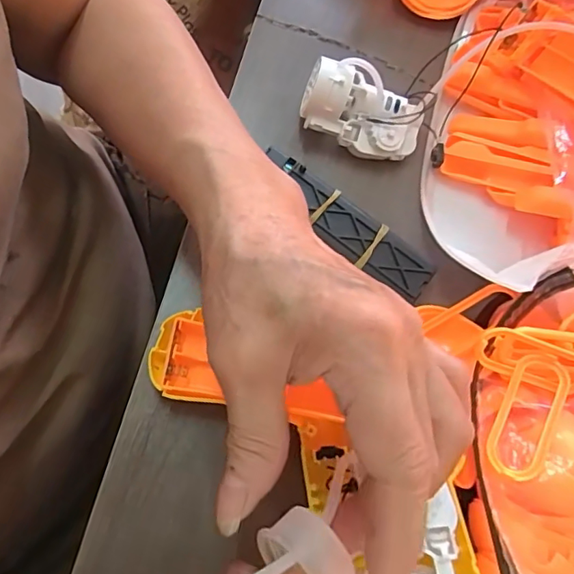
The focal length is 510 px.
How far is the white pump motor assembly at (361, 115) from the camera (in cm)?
29.6
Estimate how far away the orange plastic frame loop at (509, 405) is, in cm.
21.0
